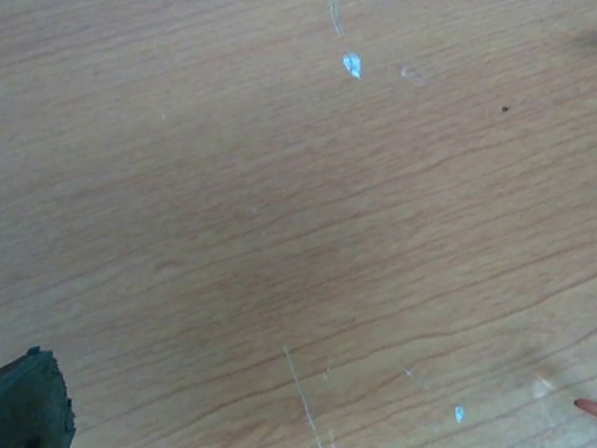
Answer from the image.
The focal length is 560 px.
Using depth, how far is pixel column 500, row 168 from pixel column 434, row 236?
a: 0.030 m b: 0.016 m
a: 0.030 m
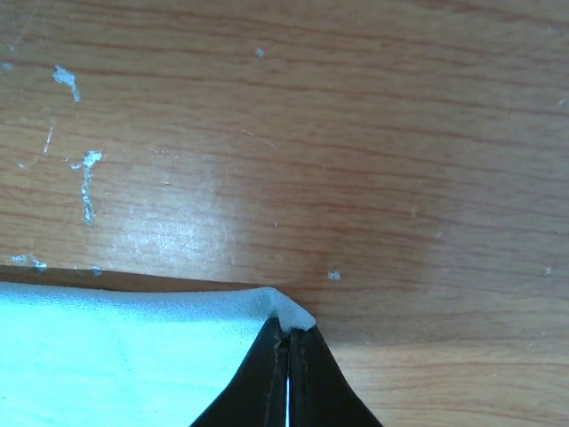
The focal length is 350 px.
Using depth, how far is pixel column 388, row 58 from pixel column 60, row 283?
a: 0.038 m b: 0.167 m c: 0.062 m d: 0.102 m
d: 0.102 m
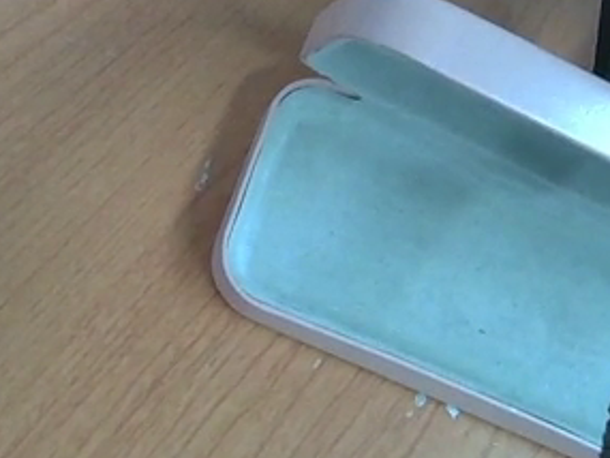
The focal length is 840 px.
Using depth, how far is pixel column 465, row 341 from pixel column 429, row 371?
0.016 m.
